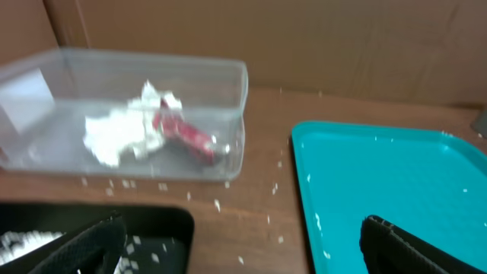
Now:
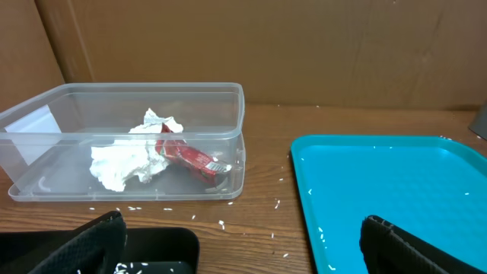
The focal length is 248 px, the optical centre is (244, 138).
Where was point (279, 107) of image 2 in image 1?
[281, 91]
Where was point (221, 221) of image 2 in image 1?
[216, 203]
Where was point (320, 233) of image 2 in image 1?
[317, 220]
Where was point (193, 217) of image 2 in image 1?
[189, 197]
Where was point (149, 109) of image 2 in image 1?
[147, 81]
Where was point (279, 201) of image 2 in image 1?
[277, 186]
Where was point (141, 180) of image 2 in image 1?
[137, 156]
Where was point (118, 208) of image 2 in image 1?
[112, 184]
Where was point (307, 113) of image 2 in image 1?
[309, 99]
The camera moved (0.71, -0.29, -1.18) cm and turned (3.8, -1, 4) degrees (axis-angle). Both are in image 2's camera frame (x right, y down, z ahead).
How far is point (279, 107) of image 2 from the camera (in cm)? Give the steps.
In image 1: (281, 91)
Lens distortion: small
With the camera's turn undone = (281, 91) rotated by (-3.8, 1, -4) degrees = (282, 105)
Parallax in x = 282 - 279 = 3 px, too small to triangulate
Depth ≈ 60.7 cm
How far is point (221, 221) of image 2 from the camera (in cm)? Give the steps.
In image 1: (216, 203)
Lens distortion: small
With the camera's turn undone = (216, 203) rotated by (-3.8, 1, -4) degrees = (225, 222)
Parallax in x = 225 - 221 = 4 px, too small to triangulate
Depth ≈ 30.5 cm
